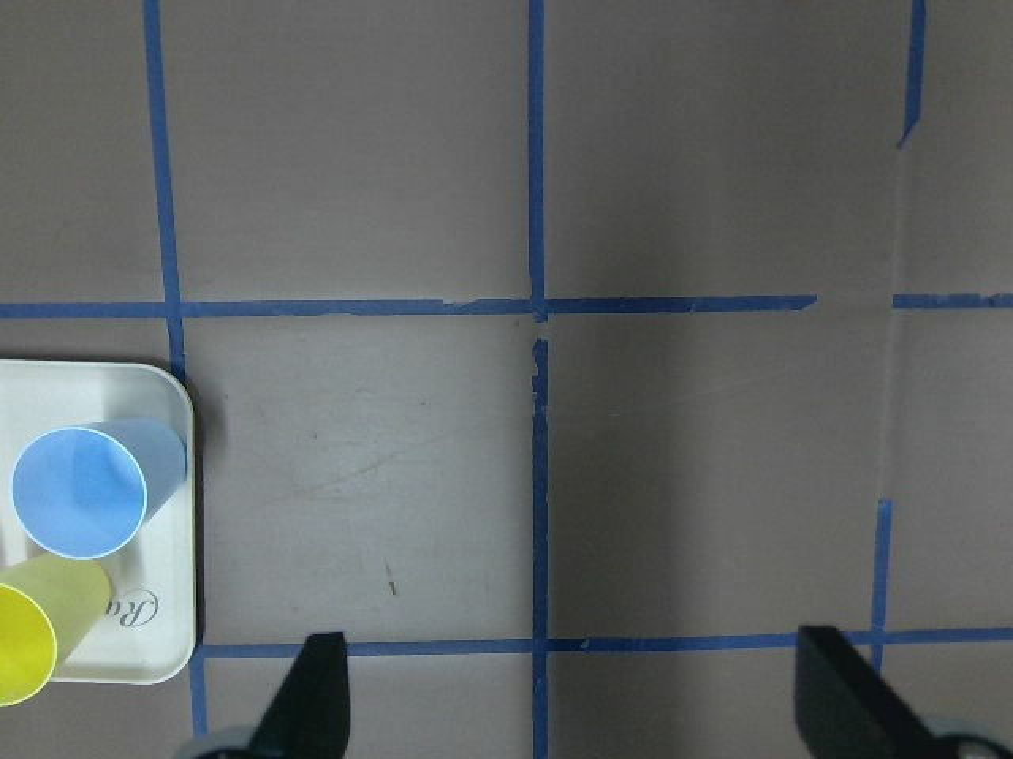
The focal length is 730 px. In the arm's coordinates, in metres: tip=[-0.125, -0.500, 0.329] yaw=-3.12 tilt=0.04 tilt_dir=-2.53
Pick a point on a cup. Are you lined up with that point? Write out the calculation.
Cup: at (89, 483)
Spot straight below the gripper: (518, 420)
Gap right in the image ~ -0.276 m
Gap up in the image ~ -0.030 m
Image right, in the arm's axes = (cos(yaw), sin(yaw)) = (cos(-3.12), sin(-3.12)) = (-1.000, -0.022)
Image up, in the arm's axes = (-sin(yaw), cos(yaw)) = (0.022, -1.000)
Move = gap right * image right + gap up * image up = -0.276 * (-1.000, -0.022) + (-0.030) * (0.022, -1.000) = (0.275, 0.036) m
New position = tip + move = (-0.125, -0.500) + (0.275, 0.036) = (0.150, -0.464) m
Distance to move = sqrt(0.275**2 + 0.036**2) = 0.277 m
Lined up (within 0.02 m)? 0.277 >= 0.02, so no
